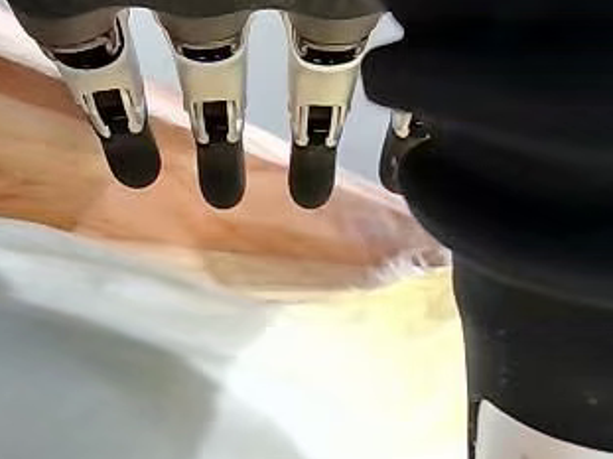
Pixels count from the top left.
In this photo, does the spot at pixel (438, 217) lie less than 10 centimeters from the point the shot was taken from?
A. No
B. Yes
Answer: B
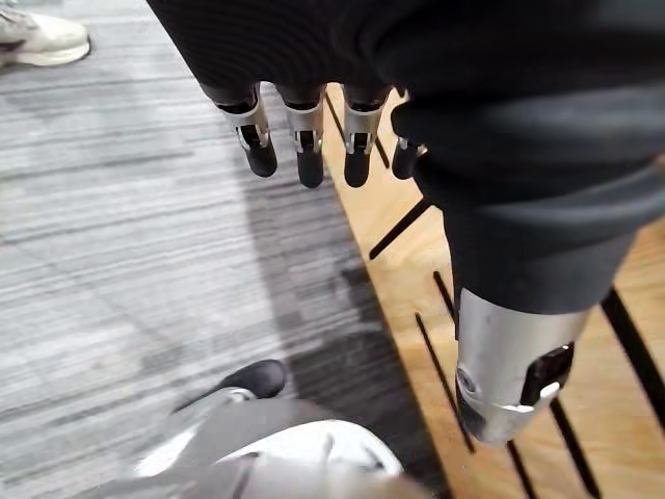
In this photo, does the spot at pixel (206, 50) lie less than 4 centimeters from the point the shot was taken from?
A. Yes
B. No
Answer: B
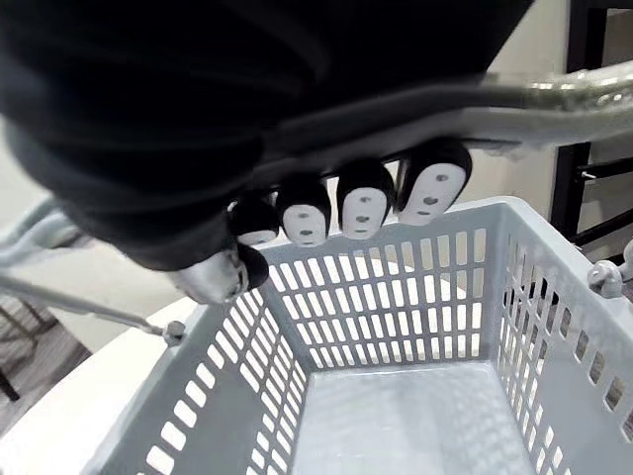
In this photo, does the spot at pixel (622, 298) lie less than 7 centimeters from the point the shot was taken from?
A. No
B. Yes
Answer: A
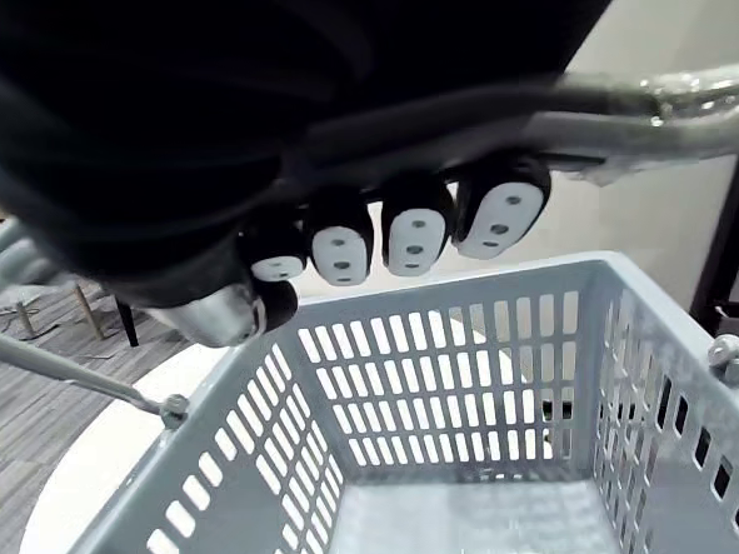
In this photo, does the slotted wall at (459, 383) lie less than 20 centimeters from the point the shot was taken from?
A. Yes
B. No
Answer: B
